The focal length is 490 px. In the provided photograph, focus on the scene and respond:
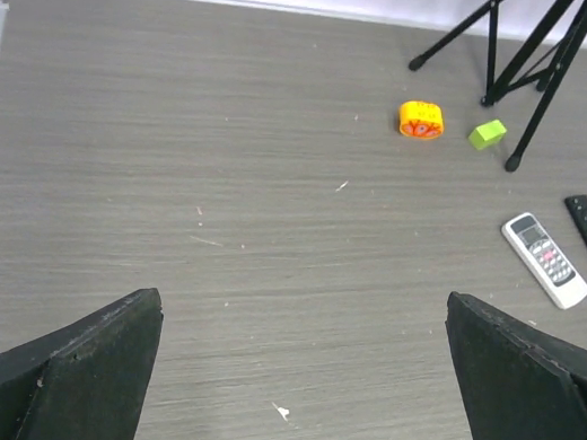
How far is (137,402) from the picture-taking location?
0.424 ft

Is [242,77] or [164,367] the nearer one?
[164,367]

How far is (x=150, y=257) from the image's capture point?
538mm

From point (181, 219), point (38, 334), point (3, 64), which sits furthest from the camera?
point (3, 64)

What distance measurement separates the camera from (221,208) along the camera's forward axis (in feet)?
1.926

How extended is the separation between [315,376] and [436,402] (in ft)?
0.456

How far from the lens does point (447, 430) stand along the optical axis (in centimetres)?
50.9

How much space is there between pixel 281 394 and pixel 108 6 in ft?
1.925

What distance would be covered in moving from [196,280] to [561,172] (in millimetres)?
577

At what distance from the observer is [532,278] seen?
630 millimetres

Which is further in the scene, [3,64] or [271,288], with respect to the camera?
[3,64]

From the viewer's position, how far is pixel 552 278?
0.621 metres

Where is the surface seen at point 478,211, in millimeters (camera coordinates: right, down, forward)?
(257, -11, 667)

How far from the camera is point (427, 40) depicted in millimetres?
828

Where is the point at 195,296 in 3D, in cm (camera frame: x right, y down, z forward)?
(-10.5, 8.3, 52.7)

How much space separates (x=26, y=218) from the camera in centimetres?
53.2

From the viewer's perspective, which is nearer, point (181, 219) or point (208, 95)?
point (181, 219)

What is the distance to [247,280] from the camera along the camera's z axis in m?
0.549

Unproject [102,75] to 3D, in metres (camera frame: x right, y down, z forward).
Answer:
(-0.248, -0.188, 0.647)

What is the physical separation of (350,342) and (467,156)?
0.350 m

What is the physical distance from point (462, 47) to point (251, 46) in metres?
0.370

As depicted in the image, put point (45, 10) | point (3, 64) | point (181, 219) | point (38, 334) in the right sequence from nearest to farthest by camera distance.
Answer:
point (38, 334)
point (181, 219)
point (3, 64)
point (45, 10)

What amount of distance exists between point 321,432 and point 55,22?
627mm
